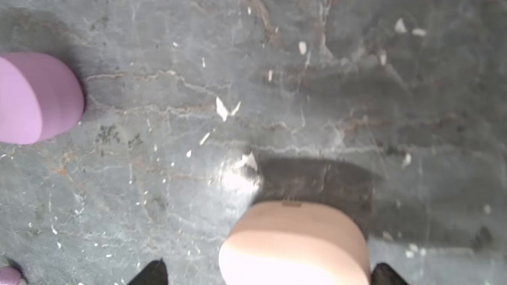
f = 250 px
**Question:** Tell me the end-effector-frame translation to the peach case near (296, 263). Measure in cm. Round it. Format: JSON Use signs: + is right and down and forward.
**Answer:** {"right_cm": 1, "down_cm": -1, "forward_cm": 0}

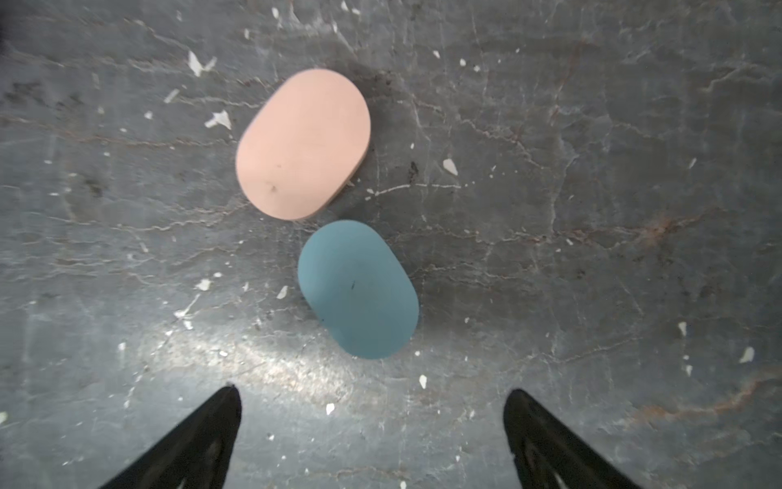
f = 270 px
**Question:** Tell me the end-effector-frame translation to the peach case near (302, 143). Measure in cm. Round it. Format: JSON Count right and down and forward as positive.
**Answer:** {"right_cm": -3, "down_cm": -7, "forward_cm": 5}

